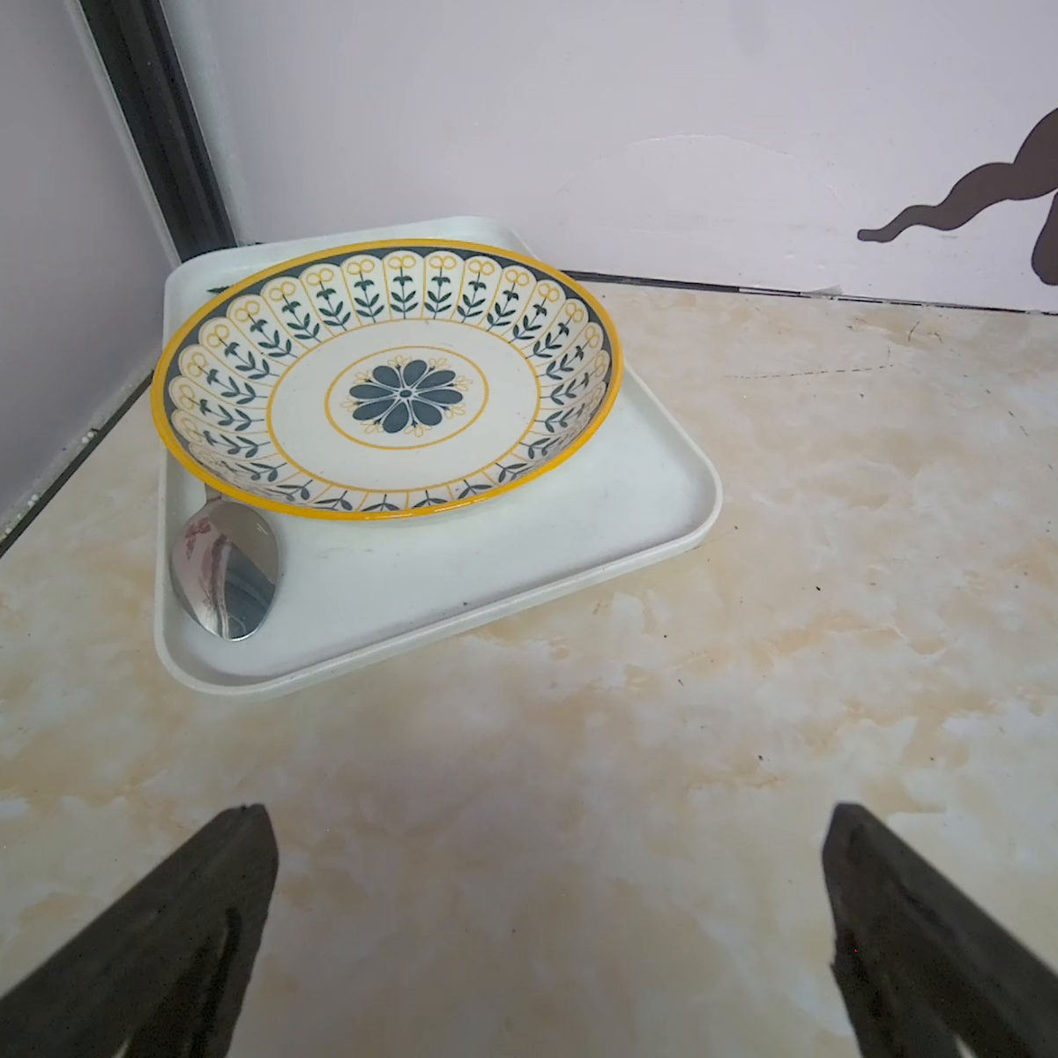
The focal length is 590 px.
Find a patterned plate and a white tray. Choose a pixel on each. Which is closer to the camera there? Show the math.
Patterned plate: at (388, 384), depth ≈ 28.9 cm
White tray: at (507, 549), depth ≈ 23.4 cm
Compare the depths: 23.4 < 28.9
Closer to the camera: white tray
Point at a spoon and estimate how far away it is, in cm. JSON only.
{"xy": [227, 571], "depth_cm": 21.8}
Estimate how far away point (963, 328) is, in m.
0.367
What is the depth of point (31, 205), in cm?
31.1
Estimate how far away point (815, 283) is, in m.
0.421
